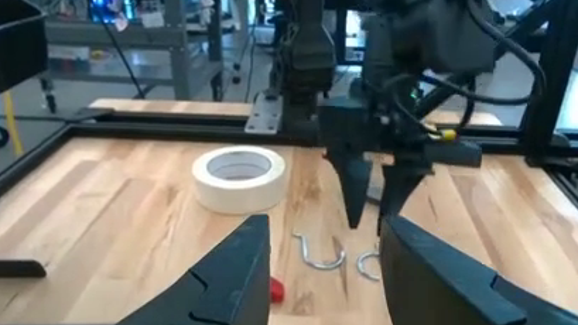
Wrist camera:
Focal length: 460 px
Q: Does point 328,157 appear closer to the camera than point 130,223 in this picture?
A: Yes
Q: Depth reading at point 126,78?
A: About 105.9 inches
Q: how far between point 126,78 and point 475,310
A: About 112.1 inches
